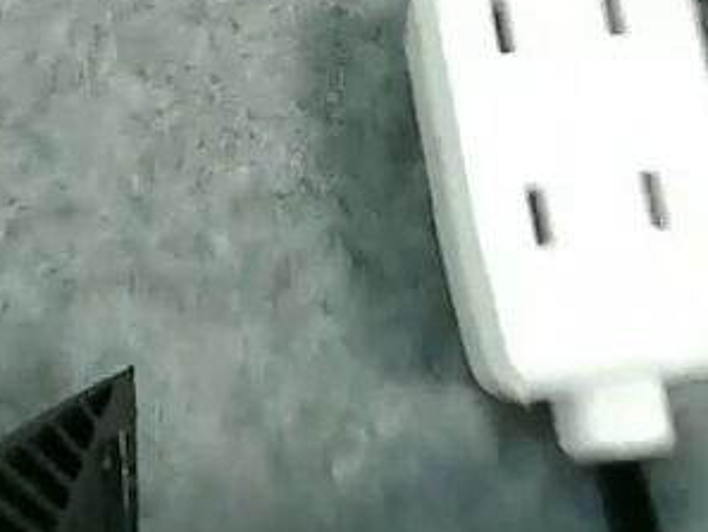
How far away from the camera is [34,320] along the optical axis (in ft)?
0.453

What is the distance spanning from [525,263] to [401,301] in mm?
23

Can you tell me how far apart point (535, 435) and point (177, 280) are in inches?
1.89

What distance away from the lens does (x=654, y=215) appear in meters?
0.121

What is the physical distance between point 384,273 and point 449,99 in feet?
0.085

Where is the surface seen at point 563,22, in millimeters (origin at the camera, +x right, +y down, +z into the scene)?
(23, -27, 123)

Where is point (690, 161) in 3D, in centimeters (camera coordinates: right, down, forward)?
(3.5, -1.1, 12.1)

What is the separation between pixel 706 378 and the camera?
0.135 m

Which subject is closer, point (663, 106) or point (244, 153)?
point (663, 106)

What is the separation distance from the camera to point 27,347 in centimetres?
13.7

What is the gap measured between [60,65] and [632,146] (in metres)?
0.075

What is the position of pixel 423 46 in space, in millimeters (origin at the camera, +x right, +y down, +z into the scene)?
(8, -25, 127)

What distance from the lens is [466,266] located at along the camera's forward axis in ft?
0.400

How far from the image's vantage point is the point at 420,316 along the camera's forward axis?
0.137m

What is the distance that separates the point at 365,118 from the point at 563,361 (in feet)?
0.141

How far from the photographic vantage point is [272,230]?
14.0cm

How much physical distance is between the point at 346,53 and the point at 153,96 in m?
0.027

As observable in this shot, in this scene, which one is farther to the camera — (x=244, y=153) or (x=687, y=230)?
(x=244, y=153)

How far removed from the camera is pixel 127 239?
14.0 cm

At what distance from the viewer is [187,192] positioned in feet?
0.463

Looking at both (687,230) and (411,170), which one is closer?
(687,230)
